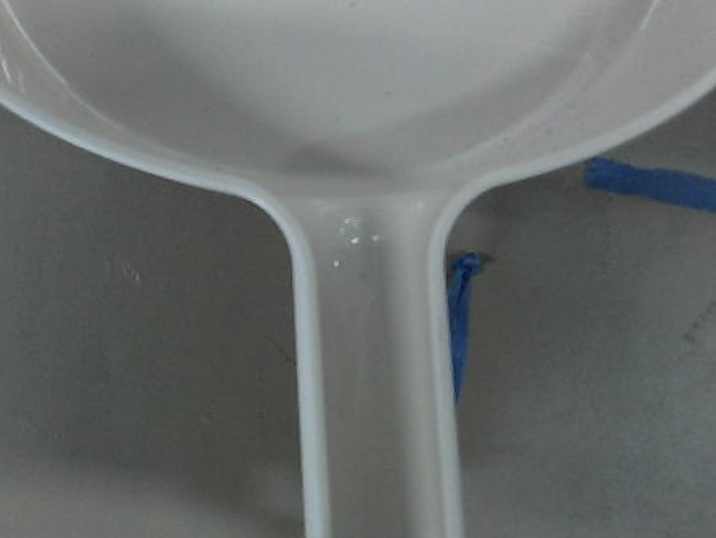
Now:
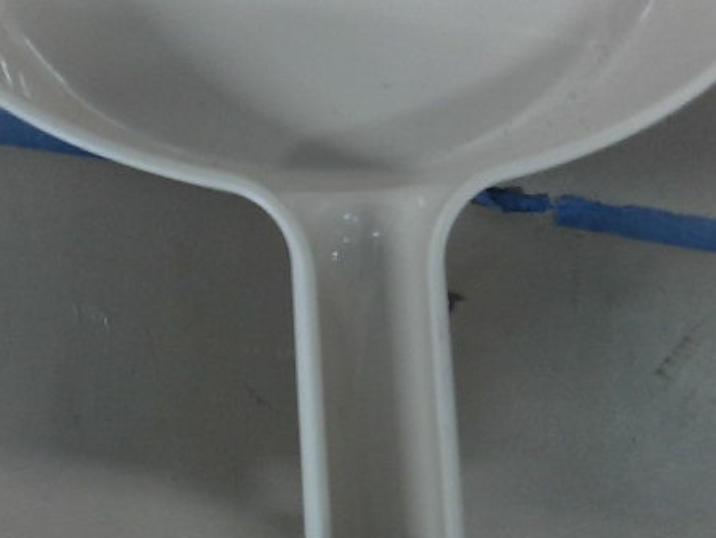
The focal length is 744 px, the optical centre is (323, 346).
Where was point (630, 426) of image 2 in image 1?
[657, 390]
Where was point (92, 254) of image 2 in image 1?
[125, 209]
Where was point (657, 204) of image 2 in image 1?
[687, 168]
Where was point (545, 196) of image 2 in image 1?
hidden
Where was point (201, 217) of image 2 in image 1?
hidden
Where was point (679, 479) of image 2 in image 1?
[706, 445]
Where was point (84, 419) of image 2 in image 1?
[113, 374]
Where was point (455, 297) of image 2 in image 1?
[484, 258]
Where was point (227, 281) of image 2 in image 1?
[258, 238]
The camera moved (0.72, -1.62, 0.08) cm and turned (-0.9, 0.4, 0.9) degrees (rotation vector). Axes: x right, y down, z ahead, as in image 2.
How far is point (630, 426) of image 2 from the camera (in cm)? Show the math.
Same point in image 1: (657, 390)
Lens distortion: small
Without the rotation = (657, 390) rotated by (0.9, -0.4, -0.9) degrees = (651, 373)
Shift in y = 373 - 426 = -53 px
Pixels from centre = 373 - 346 = 27 px
Depth = (focal length * move down - pixels from centre * move ahead) / shift = (744 * (-1.62) - 27 * 0.08) / (-53) = (-1205.28 - 2.16) / (-53) = -1207.44 / (-53) = 22.8 cm
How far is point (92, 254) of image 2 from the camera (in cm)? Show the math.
Same point in image 1: (125, 209)
Lens distortion: small
Without the rotation = (125, 209) rotated by (0.9, -0.4, -0.9) degrees = (117, 200)
Shift in y = 200 - 254 = -54 px
Pixels from centre = 200 - 346 = -146 px
Depth = (focal length * move down - pixels from centre * move ahead) / shift = (744 * (-1.62) - (-146) * 0.08) / (-54) = (-1205.28 - (-11.68)) / (-54) = -1193.6 / (-54) = 22.1 cm
